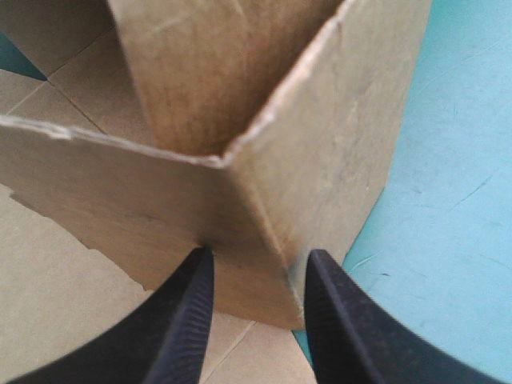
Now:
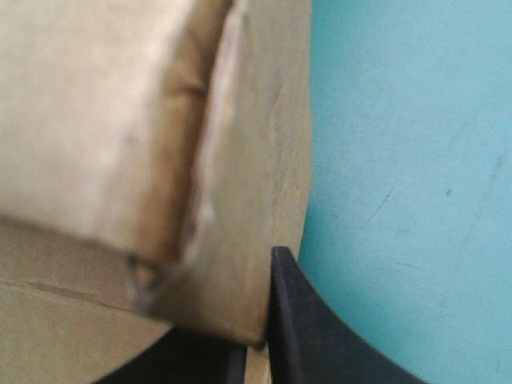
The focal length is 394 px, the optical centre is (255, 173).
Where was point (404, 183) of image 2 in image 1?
[504, 175]
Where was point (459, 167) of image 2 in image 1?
out of view
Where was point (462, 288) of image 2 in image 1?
out of view
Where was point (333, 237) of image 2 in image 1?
[410, 212]
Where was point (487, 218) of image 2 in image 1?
out of view
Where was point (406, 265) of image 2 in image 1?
[491, 259]
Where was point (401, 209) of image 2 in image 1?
[496, 200]
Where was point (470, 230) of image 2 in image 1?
out of view
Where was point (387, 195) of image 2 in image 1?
[482, 183]
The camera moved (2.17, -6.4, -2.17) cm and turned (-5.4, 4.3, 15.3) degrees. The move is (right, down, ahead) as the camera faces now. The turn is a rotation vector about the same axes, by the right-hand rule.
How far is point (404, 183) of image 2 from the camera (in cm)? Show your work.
In image 1: (504, 175)
Lens distortion: small
Without the rotation = (504, 175) rotated by (5.4, -4.3, -15.3) degrees = (455, 79)
Shift in y = 79 − 183 = -104 px
Pixels from centre = 79 − 173 = -94 px
Depth = (focal length × move down − pixels from centre × move ahead) / shift = (394 × (-6.4) − (-94) × (-2.17)) / (-104) = (-2521.6 − 203.98) / (-104) = -2725.58 / (-104) = 26.2 cm
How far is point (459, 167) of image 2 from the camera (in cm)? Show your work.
In image 1: out of view, so can't triangulate
Estimated depth ≈ 25.8 cm
